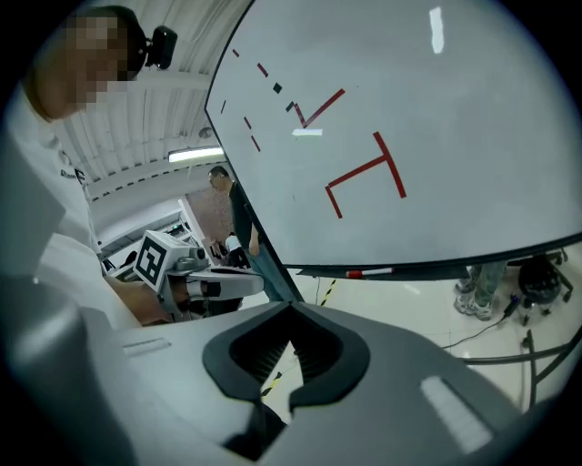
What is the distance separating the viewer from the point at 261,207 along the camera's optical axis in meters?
0.529

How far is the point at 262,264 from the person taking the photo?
1.386 meters

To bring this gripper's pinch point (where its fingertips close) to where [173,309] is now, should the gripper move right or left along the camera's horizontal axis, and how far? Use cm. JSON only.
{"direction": "left", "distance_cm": 15.4}

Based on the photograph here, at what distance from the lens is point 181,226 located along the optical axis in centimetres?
221.3

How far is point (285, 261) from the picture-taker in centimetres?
58.5

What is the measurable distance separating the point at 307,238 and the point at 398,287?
1378 millimetres

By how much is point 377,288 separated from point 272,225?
4.662 feet

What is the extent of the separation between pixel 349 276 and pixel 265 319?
29.8 centimetres

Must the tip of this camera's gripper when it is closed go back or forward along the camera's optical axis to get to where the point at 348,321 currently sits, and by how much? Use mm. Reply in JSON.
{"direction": "back", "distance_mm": 38}

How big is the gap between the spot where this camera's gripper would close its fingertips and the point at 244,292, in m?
0.091

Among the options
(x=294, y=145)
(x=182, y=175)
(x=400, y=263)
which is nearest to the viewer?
(x=400, y=263)

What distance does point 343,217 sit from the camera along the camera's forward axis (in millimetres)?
309

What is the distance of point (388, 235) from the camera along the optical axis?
0.249 meters

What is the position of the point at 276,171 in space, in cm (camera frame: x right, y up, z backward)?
(-4.4, 18.1, -38.3)

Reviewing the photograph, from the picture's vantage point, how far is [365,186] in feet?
0.795

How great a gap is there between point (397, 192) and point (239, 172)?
0.549 metres

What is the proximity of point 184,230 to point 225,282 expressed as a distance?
9.455 feet

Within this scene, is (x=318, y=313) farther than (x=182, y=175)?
No

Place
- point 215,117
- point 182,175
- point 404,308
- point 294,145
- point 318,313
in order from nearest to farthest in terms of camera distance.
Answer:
point 318,313, point 294,145, point 215,117, point 404,308, point 182,175

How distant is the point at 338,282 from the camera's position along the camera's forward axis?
1786mm

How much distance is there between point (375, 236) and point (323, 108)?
288mm

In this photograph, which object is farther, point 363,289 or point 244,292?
point 363,289

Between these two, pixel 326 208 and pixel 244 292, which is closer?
pixel 244 292

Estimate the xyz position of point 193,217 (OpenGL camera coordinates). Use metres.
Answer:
(-4.264, 0.686, -5.177)

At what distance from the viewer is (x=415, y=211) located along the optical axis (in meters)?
0.196

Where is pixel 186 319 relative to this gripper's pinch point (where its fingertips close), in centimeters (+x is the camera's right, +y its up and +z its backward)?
(-14.6, -7.3, -4.5)

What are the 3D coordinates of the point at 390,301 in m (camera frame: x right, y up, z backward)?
(0.945, -0.659, -1.064)
